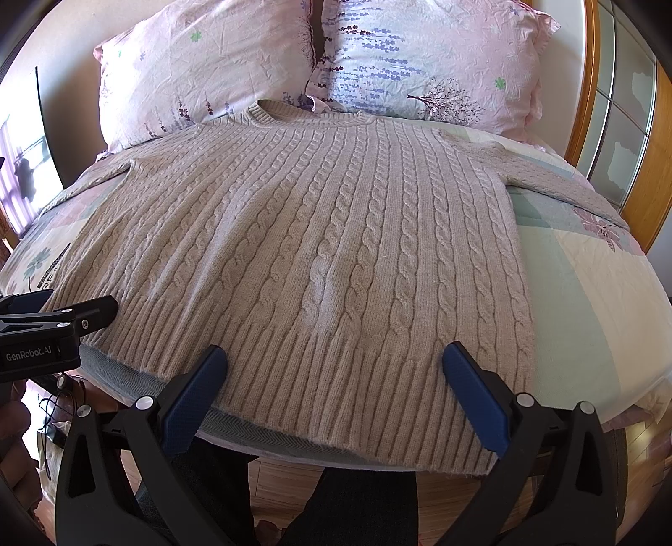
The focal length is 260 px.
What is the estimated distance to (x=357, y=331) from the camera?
113 millimetres

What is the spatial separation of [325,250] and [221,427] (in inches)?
4.33

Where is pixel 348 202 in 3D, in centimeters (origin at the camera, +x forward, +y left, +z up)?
(18.3, -0.8, 5.2)

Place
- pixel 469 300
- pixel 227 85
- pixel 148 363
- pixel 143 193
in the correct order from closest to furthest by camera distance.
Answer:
pixel 148 363
pixel 469 300
pixel 143 193
pixel 227 85

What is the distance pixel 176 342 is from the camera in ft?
0.348

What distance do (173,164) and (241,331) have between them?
0.283 metres

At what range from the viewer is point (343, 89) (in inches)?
15.11

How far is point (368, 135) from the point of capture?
0.988 feet

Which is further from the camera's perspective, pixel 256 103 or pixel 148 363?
pixel 256 103

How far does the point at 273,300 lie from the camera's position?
0.125 m

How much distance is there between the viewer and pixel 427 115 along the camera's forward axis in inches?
15.34

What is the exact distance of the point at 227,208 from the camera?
0.182 meters

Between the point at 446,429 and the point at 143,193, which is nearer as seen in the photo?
the point at 446,429

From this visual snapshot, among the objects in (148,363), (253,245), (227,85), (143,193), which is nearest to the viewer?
(148,363)

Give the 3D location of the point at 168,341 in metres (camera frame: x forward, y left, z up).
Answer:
(0.106, 0.084, -0.033)

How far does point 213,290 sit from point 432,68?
1.511 feet

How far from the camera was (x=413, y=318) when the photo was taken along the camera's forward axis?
4.65 inches

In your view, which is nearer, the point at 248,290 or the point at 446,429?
the point at 446,429

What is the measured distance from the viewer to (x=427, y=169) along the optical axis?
228mm

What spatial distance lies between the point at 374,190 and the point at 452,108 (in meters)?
0.336

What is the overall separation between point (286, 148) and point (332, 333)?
0.239 metres

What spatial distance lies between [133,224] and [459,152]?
358 mm

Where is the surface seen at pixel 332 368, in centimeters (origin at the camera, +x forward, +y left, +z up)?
(10.2, 0.2, -3.9)
